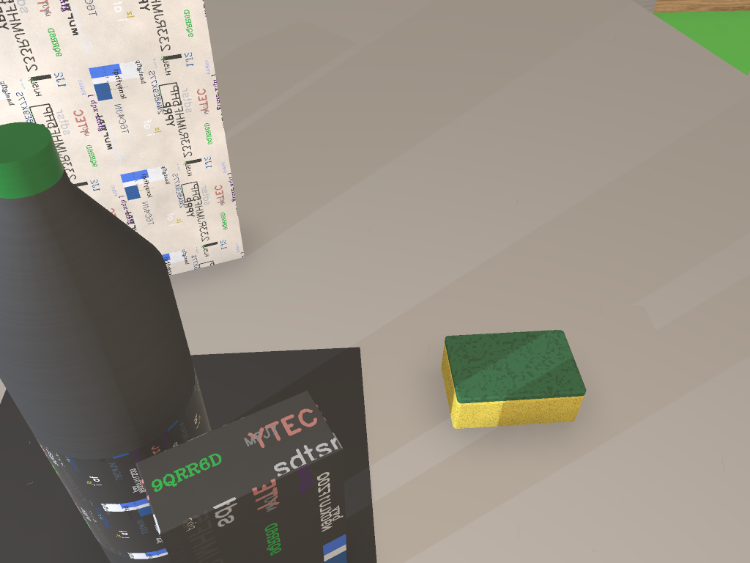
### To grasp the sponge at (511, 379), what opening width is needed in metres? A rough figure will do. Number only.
0.07

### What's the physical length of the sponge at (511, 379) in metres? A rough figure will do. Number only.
0.11

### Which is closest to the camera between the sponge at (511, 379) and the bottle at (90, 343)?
bottle

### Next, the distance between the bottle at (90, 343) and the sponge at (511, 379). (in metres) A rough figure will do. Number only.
0.33

